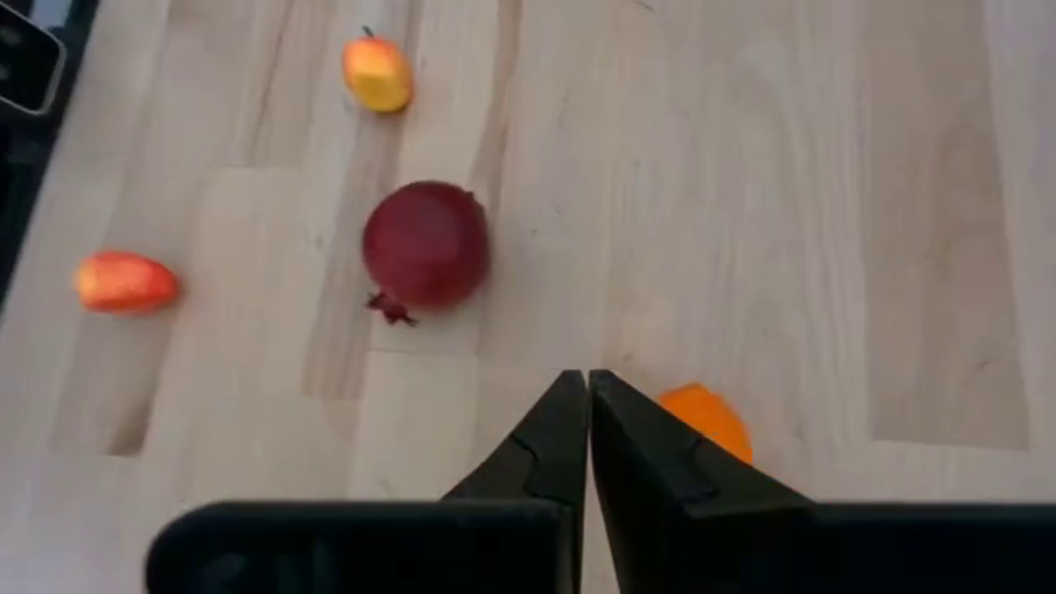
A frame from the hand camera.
Operator: Not the length, the width: how wide is the orange-red fruit at (126, 286), in m? Format: JSON
Robot: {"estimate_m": 0.025}
Operator: Not the length, the width: how wide is the dark red round fruit at (426, 256), in m? Format: JSON
Robot: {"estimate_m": 0.043}
Operator: the dark red round fruit at (426, 256) or the orange-red fruit at (126, 286) nearer to camera
Format: JSON
Robot: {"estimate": "dark red round fruit"}
Operator: what depth is the small round orange toy fruit at (698, 406) at
I need it in m. Format: JSON
Robot: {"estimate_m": 0.169}
